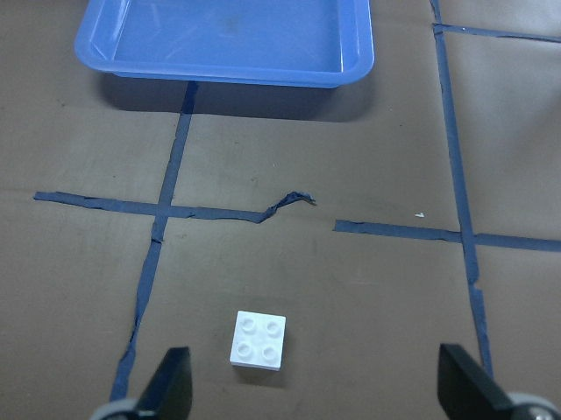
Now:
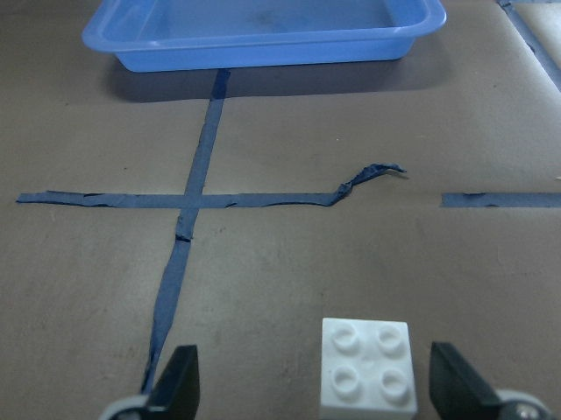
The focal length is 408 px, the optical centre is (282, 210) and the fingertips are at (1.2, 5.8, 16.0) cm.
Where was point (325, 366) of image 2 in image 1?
[235, 339]
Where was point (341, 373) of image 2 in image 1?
[242, 344]
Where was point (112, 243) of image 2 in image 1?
[107, 240]
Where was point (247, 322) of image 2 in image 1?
[195, 304]
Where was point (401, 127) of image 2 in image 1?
[322, 159]
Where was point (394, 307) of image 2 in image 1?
[286, 301]
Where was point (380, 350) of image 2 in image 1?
[267, 333]
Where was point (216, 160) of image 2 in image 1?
[183, 175]
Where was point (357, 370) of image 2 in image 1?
[251, 344]
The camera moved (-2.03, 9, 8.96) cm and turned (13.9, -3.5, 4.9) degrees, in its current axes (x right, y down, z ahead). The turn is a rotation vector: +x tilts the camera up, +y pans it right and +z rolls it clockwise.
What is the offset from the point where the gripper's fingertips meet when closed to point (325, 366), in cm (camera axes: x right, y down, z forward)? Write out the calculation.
Same point in image 1: (235, 339)
Lens distortion: small
Corrected for the turn = (235, 339) rotated by (-13.9, 3.5, -4.9) degrees = (273, 461)
Disparity in y = 461 - 366 = 95 px
Pixels from centre = 461 - 210 = 251 px
Depth = (focal length * move down - pixels from centre * move ahead) / disparity = (408 * 9 - 251 * 8.96) / 95 = (3672 - 2248.96) / 95 = 1423.04 / 95 = 15.0 cm
Right of the camera = (x - centre x) * depth / focal length = (325 - 282) * 15.0 / 408 = 1.6 cm
Down from the camera = (y - centre y) * depth / focal length = (366 - 210) * 15.0 / 408 = 5.7 cm
Offset = (right, down, depth) - fingertips = (1.6, 5.7, 15.0) - (1.2, 5.8, 16.0) = (0.4, -0.1, -1.0) cm
If I closed now, would that point be between the fingertips? yes
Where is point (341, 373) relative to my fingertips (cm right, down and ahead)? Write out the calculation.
Same point in image 1: (242, 344)
Lens distortion: small
Corrected for the turn = (242, 344) rotated by (-13.9, 3.5, -4.9) degrees = (281, 467)
Disparity in y = 467 - 373 = 94 px
Pixels from centre = 467 - 210 = 257 px
Depth = (focal length * move down - pixels from centre * move ahead) / disparity = (408 * 9 - 257 * 8.96) / 94 = (3672 - 2302.72) / 94 = 1369.28 / 94 = 14.6 cm
Right of the camera = (x - centre x) * depth / focal length = (341 - 282) * 14.6 / 408 = 2.1 cm
Down from the camera = (y - centre y) * depth / focal length = (373 - 210) * 14.6 / 408 = 5.8 cm
Offset = (right, down, depth) - fingertips = (2.1, 5.8, 14.6) - (1.2, 5.8, 16.0) = (0.9, 0.0, -1.4) cm
If I closed now, would that point be between the fingertips? yes
